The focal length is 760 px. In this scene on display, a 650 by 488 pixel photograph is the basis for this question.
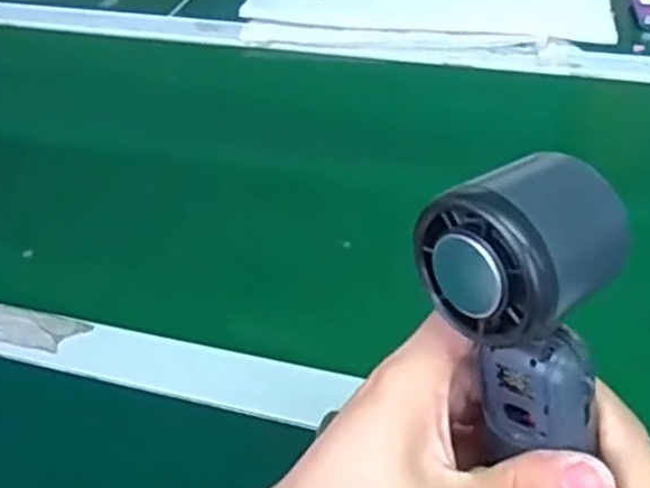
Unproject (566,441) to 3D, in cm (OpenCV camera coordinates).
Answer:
(8.5, 6.9, 28.2)

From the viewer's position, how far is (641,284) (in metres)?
0.529

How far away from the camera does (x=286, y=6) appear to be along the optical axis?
85.2 cm

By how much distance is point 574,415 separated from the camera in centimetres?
28.0

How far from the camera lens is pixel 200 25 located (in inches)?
32.69

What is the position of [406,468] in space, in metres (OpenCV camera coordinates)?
(0.028, 0.078, 0.279)

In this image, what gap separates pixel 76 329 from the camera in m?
0.510

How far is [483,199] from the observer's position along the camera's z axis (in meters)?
0.257

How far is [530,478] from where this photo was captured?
0.276 meters

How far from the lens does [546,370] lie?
0.907ft

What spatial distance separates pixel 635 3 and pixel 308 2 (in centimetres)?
35.5

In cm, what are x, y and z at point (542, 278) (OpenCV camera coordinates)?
(6.9, 1.0, 24.7)

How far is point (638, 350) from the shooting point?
498 millimetres
